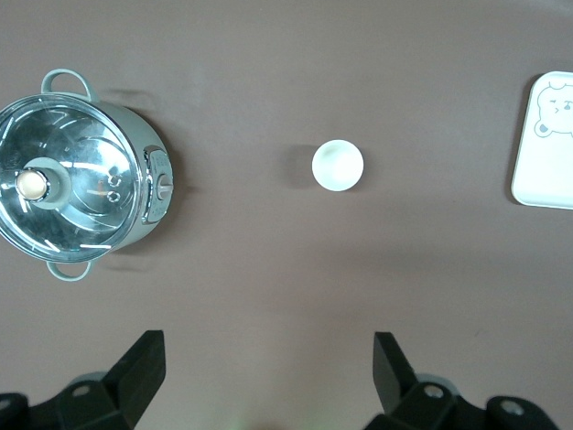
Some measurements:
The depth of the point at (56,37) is 23.7 in.
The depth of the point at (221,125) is 24.2 in.
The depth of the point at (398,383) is 4.4 in.
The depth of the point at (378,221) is 24.9 in.
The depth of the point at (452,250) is 25.0 in.
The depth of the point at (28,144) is 21.0 in.
